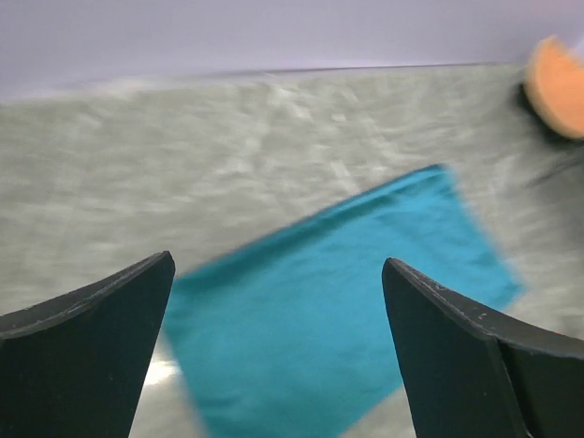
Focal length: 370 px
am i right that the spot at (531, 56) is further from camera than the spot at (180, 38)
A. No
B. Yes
B
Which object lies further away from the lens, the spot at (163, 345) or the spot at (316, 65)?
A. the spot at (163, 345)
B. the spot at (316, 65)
B
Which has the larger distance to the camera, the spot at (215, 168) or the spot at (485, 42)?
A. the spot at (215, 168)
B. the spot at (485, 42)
B
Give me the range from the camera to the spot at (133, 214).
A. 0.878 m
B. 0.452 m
B
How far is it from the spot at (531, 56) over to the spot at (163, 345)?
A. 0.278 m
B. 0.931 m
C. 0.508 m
B
